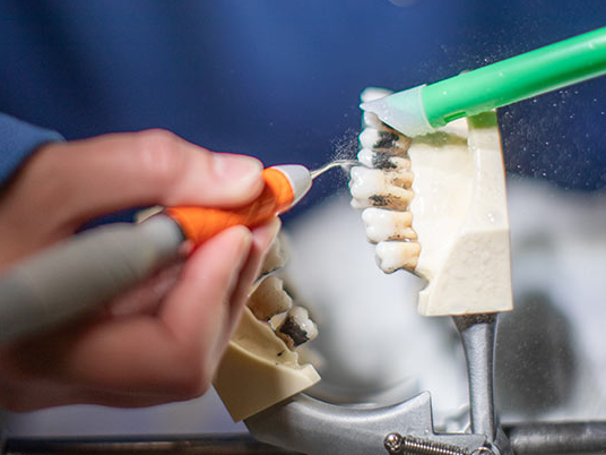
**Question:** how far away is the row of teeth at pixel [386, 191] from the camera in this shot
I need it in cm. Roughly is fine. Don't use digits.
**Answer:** twenty-four centimetres

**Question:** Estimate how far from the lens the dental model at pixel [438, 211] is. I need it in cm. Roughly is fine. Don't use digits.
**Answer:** twenty-four centimetres

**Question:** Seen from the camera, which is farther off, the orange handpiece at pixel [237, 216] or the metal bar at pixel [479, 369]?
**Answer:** the metal bar

